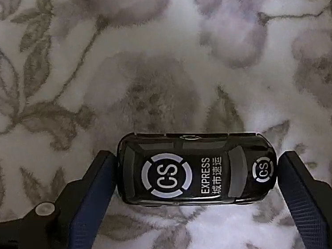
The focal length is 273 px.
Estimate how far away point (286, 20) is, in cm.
17.2
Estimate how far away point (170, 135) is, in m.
0.117
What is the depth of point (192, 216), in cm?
13.5
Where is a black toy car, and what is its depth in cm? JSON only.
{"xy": [196, 170], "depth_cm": 10.2}
